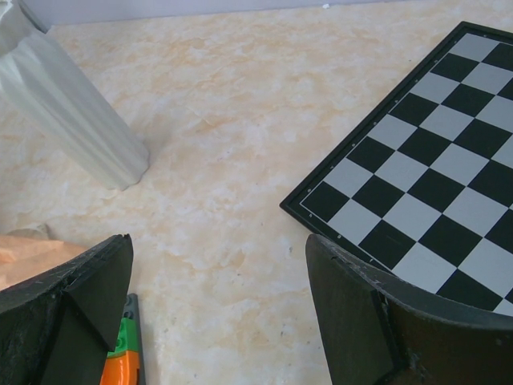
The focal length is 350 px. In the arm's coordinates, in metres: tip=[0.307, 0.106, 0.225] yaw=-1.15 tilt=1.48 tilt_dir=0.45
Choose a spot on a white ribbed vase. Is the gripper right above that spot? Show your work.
White ribbed vase: at (37, 79)
Spot straight below the gripper: (293, 343)
Error right in the picture ≈ -0.191 m
Error up in the picture ≈ 0.212 m
Picture right, in the arm's axes = (cos(yaw), sin(yaw)) = (cos(-1.15), sin(-1.15)) = (0.408, -0.913)
Picture up, in the arm's axes = (-sin(yaw), cos(yaw)) = (0.913, 0.408)
Move = error right * picture right + error up * picture up = -0.191 * (0.408, -0.913) + 0.212 * (0.913, 0.408) = (0.116, 0.261) m
Target = tip + move = (0.307, 0.106) + (0.116, 0.261) = (0.423, 0.367) m
Distance to move = sqrt(0.116^2 + 0.261^2) = 0.286 m
Lined up (within 0.02 m)? 0.286 >= 0.02, so no
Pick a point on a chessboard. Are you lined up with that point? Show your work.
Chessboard: at (434, 194)
Spot straight below the gripper: (293, 343)
Error right in the picture ≈ 0.148 m
Error up in the picture ≈ 0.113 m
Picture right, in the arm's axes = (cos(yaw), sin(yaw)) = (cos(-1.15), sin(-1.15)) = (0.408, -0.913)
Picture up, in the arm's axes = (-sin(yaw), cos(yaw)) = (0.913, 0.408)
Move = error right * picture right + error up * picture up = 0.148 * (0.408, -0.913) + 0.113 * (0.913, 0.408) = (0.164, -0.089) m
Target = tip + move = (0.307, 0.106) + (0.164, -0.089) = (0.471, 0.017) m
Distance to move = sqrt(0.164^2 + (-0.089)^2) = 0.187 m
Lined up (within 0.02 m)? 0.187 >= 0.02, so no
